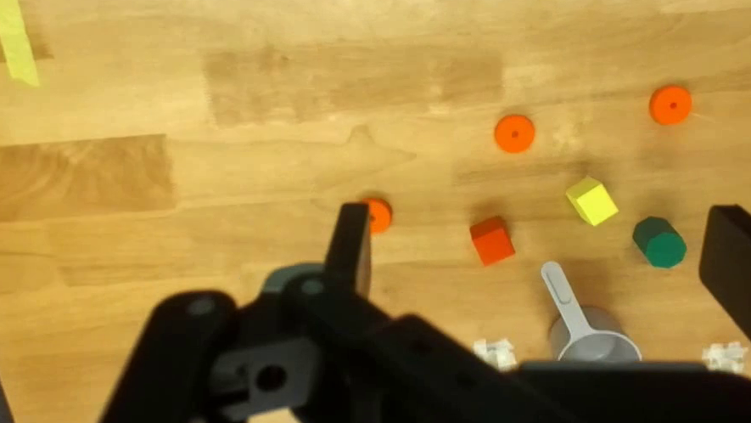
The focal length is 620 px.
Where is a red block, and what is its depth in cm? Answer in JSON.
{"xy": [494, 246], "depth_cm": 59.1}
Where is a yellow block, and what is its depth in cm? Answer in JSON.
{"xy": [588, 195], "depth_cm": 57.9}
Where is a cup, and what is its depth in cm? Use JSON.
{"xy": [588, 338], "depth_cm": 63.6}
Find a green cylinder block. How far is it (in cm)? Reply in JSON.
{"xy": [656, 236], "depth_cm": 58.6}
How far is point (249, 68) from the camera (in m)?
0.560
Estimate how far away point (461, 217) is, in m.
0.614
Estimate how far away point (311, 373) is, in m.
0.116
